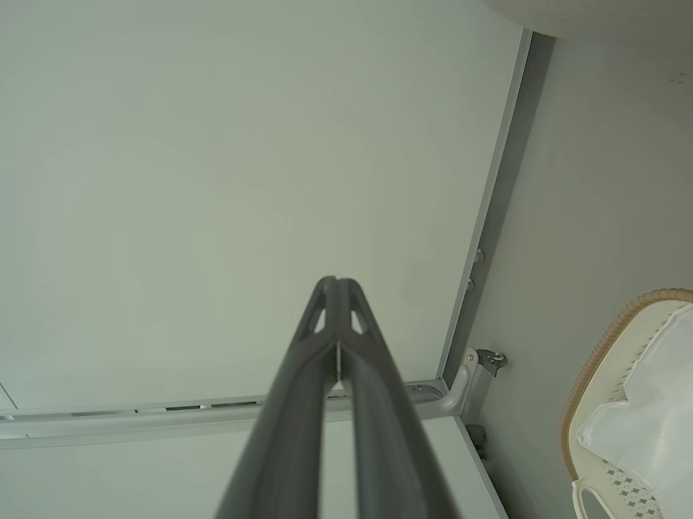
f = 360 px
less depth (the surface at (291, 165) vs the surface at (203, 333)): the surface at (291, 165)
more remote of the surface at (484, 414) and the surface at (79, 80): the surface at (484, 414)
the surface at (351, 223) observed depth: 745 mm
